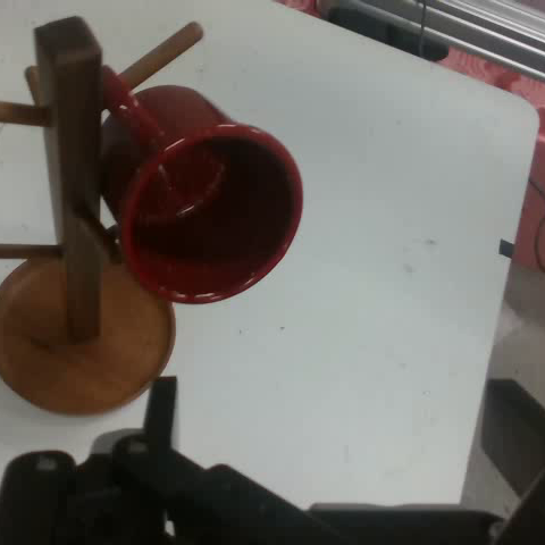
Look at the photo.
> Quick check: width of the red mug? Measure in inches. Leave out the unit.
4.1
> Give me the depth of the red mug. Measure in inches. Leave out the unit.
16.9
